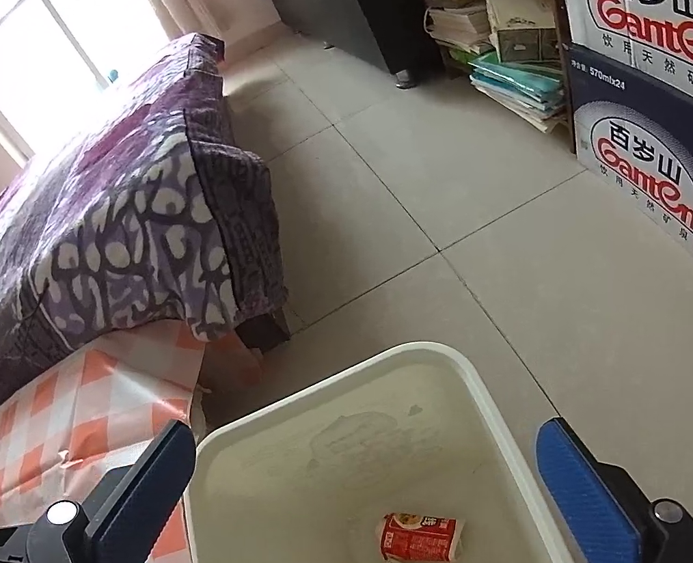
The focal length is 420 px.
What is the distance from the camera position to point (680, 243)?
48.1cm

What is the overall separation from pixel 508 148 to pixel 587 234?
270mm

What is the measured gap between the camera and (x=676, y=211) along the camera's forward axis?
0.46 metres

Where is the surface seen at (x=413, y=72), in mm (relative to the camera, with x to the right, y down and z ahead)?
(173, -563, 1025)

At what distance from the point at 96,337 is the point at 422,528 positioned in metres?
0.45

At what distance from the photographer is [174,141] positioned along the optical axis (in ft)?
1.58

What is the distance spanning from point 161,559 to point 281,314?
0.48 metres

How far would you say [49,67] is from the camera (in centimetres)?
177.7

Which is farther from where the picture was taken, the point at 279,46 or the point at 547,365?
the point at 279,46

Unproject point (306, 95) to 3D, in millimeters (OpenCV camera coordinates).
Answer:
(-136, -613, 1294)

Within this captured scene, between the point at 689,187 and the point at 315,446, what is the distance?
21.60 inches

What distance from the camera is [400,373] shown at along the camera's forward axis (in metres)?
0.28

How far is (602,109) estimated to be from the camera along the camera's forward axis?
507 mm

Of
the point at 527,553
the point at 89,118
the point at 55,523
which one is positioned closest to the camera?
the point at 55,523

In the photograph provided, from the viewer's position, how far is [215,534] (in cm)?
25.6

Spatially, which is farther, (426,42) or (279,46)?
(279,46)

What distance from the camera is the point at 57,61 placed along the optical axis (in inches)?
69.73

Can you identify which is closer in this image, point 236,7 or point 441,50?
point 441,50

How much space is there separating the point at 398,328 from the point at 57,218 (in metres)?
0.55

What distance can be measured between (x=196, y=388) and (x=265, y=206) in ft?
0.79

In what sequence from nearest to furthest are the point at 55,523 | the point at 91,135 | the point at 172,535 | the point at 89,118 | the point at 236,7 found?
the point at 55,523
the point at 172,535
the point at 91,135
the point at 89,118
the point at 236,7

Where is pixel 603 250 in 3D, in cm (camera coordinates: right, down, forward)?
(37.7, -5.1, 53.8)

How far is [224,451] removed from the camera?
287mm
